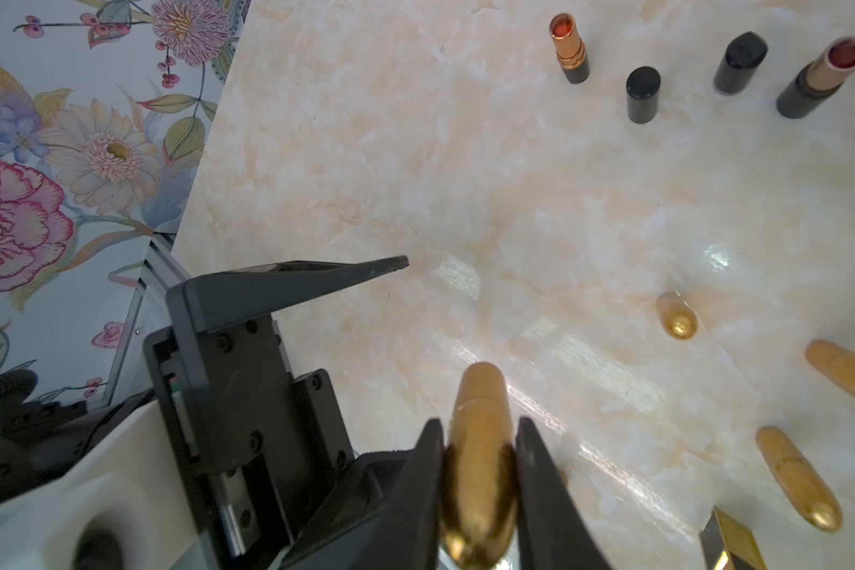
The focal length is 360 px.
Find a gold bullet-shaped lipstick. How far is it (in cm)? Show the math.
Location: (807, 491)
Edges: (760, 429), (836, 530)
Apparent span = √((836 − 760)² + (530 − 429)²) = 126 px
Real span ≈ 6.4 cm
Depth = focal length × real span / apparent span = 360 × 6.4 / 126 = 18.3 cm
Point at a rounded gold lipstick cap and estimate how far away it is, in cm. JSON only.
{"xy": [854, 373], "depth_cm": 18.2}
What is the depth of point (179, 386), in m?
0.127
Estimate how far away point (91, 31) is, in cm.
39.6
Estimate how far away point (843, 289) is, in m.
0.216
